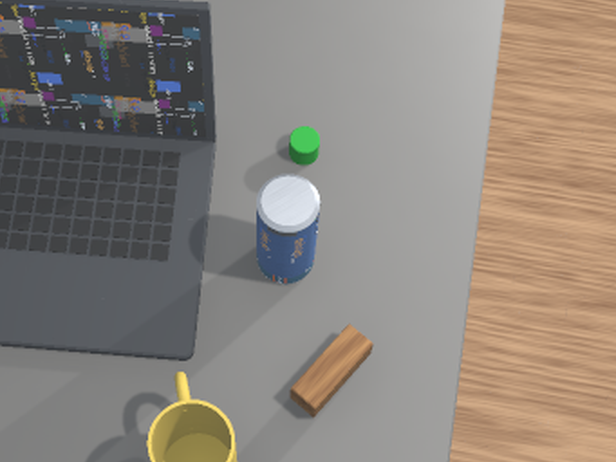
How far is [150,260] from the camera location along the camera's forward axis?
110.4 cm

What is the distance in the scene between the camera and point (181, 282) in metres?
1.097

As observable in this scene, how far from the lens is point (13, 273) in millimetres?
1094

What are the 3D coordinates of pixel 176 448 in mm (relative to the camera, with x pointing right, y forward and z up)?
(-115, 1047, -191)

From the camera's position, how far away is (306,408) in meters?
1.058

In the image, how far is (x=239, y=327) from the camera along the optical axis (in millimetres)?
1095

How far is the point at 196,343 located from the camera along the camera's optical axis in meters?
1.088

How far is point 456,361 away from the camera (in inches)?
42.94

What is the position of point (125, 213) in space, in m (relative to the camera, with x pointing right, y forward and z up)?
(-0.171, 1.120, 0.016)

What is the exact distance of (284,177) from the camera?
1.006 m

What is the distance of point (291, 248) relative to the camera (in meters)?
1.025

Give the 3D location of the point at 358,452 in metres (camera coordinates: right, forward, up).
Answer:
(0.044, 1.056, -0.194)
